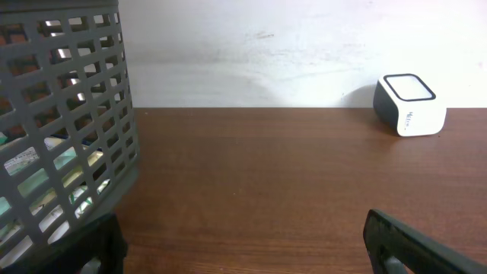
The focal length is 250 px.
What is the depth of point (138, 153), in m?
0.397
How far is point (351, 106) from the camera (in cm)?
60.6
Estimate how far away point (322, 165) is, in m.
0.413
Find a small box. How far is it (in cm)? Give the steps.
Location: (409, 109)
Edges: (380, 78), (433, 133)
Size in the image = √((433 - 380)² + (133 - 78)²) = 76 px
Physical size ≈ 14.6 cm
Distance from the camera = focal length × physical size / size in the image = 250 × 14.6 / 76 = 48.0 cm
